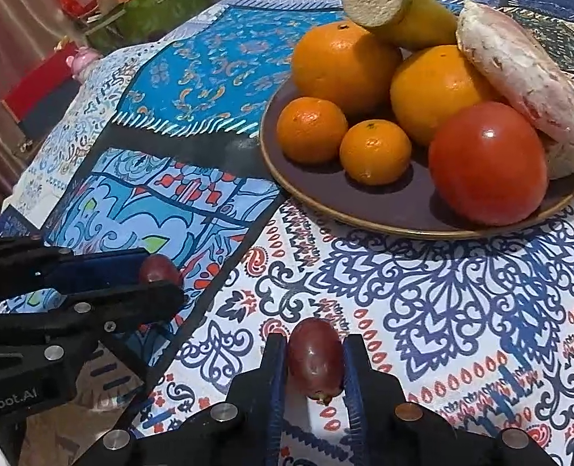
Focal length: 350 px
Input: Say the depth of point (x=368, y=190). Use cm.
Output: 16.4 cm
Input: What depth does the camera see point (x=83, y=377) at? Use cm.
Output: 13.6 cm
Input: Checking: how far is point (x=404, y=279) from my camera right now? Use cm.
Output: 13.6 cm
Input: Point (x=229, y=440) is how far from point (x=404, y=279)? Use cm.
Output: 9.5 cm
